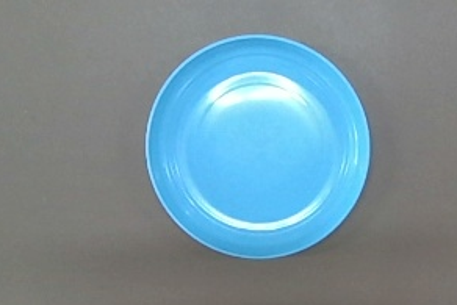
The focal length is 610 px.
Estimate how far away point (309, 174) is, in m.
0.558
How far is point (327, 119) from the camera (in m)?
0.550
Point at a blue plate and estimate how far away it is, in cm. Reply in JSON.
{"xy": [257, 143], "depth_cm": 55.4}
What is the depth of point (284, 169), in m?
0.557
